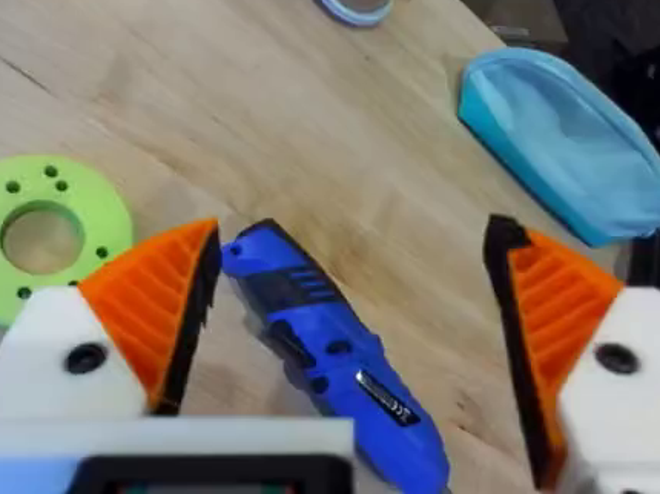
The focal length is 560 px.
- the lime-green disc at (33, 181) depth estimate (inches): 11.0
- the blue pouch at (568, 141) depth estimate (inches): 18.9
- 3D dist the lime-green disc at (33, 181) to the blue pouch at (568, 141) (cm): 40.4
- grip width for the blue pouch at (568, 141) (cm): 9.8
